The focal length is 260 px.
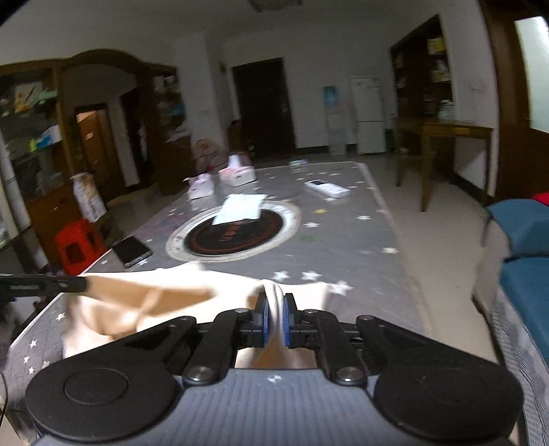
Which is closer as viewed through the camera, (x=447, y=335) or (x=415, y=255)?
(x=447, y=335)

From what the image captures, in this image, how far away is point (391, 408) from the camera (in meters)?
0.04

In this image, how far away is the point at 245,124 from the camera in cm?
463.9

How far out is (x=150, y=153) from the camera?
3.52 m

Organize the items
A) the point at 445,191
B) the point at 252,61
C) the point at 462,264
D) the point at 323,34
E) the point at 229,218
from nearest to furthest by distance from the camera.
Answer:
the point at 229,218, the point at 462,264, the point at 445,191, the point at 323,34, the point at 252,61

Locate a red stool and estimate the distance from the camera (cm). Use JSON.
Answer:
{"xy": [79, 245], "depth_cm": 159.9}

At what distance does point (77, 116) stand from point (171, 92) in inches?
78.24

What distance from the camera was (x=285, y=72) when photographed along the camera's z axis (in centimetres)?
408.3

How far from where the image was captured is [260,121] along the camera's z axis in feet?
15.07

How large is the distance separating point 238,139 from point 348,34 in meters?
2.97

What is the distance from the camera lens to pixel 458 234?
1586 millimetres

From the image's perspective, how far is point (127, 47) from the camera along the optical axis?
234.6 centimetres

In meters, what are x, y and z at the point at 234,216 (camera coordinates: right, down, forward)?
(-0.100, -0.055, 0.647)

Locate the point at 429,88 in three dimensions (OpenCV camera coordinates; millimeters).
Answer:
(2142, -2052, 2584)

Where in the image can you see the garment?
(144, 302)

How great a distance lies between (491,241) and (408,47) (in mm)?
3761

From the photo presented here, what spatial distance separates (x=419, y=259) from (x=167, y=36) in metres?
4.77

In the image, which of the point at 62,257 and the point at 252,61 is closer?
the point at 62,257

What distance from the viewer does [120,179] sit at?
4472mm
